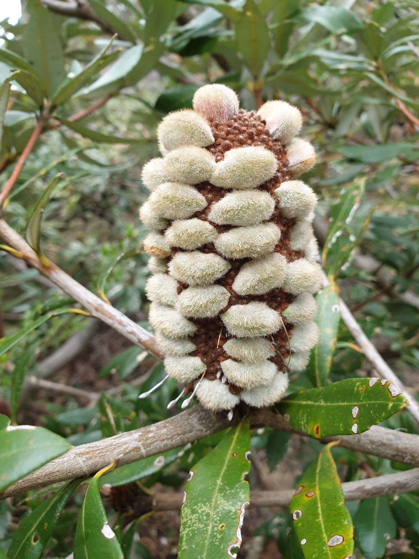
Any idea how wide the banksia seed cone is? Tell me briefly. For the banksia seed cone, the width is 6.1 cm.
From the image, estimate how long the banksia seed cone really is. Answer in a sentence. The span of the banksia seed cone along its longest direction is 11.4 cm.
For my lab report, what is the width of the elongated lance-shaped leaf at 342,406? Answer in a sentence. The real-world width of the elongated lance-shaped leaf at 342,406 is close to 1.8 cm.
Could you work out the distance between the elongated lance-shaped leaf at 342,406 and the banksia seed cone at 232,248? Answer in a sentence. The distance from the elongated lance-shaped leaf at 342,406 to the banksia seed cone at 232,248 is 6.5 cm.
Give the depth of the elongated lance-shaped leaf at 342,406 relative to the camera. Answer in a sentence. The elongated lance-shaped leaf at 342,406 sits 16.6 cm from the camera.
